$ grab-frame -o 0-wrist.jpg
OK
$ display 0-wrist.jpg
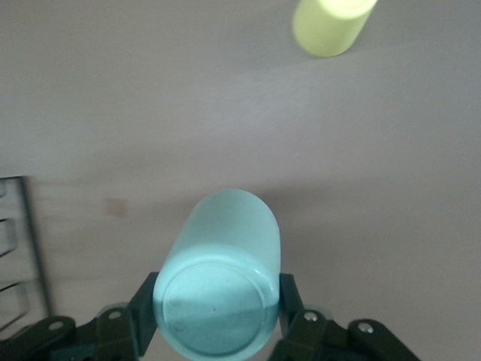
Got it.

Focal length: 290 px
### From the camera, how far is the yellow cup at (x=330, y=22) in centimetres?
26.3 cm.

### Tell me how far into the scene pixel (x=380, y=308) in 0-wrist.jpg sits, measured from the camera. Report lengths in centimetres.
36.4 cm.

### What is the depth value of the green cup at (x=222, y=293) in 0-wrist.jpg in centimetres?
11.9 cm.

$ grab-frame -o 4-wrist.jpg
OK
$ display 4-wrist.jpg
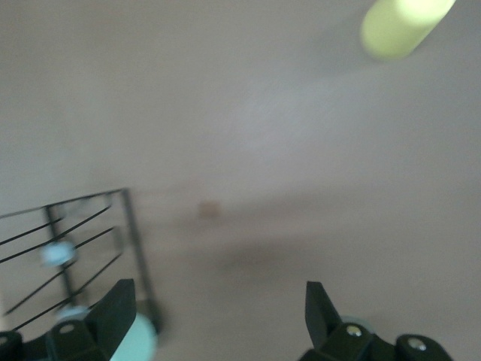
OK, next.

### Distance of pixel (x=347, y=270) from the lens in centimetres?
40.0 cm.

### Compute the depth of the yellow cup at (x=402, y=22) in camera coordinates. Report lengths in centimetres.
31.6 cm.

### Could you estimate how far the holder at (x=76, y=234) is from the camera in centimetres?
44.4 cm.

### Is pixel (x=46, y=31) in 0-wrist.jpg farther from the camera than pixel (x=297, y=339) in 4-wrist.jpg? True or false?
False.

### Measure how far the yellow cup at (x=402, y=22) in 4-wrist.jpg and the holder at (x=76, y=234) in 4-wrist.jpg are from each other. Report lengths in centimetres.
51.7 cm.

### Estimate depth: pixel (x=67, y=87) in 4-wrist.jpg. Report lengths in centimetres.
42.3 cm.

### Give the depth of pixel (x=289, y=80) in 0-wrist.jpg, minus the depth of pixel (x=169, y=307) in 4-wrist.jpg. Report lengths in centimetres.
-10.0 cm.

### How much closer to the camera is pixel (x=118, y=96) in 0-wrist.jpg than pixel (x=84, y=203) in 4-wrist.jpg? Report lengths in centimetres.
8.4 cm.

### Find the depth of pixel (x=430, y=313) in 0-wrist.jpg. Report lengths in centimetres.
36.1 cm.

